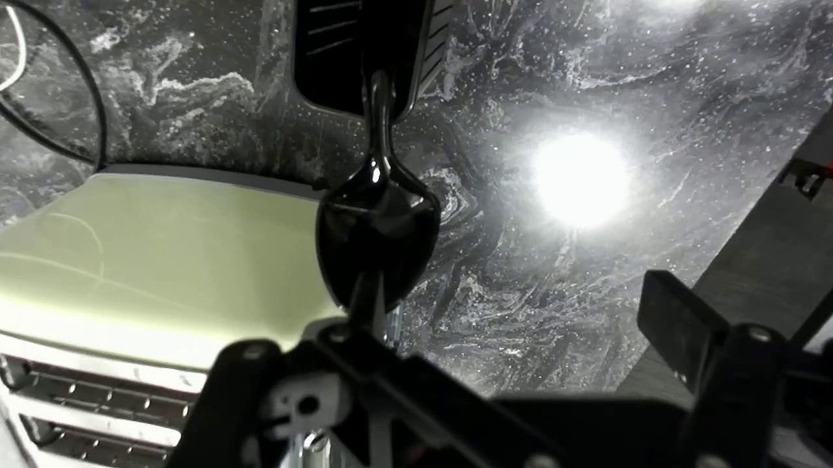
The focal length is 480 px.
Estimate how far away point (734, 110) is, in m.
0.30
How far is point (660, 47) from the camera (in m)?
0.29
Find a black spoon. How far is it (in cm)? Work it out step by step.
Location: (377, 223)
Edges: (345, 182), (439, 217)
Size in pixels = √((439 - 345)² + (217 - 182)²) = 100 px
Actual size ≈ 4.7 cm
Distance from the camera = focal length × actual size / size in pixels = 480 × 4.7 / 100 = 22.6 cm
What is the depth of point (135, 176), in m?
0.37
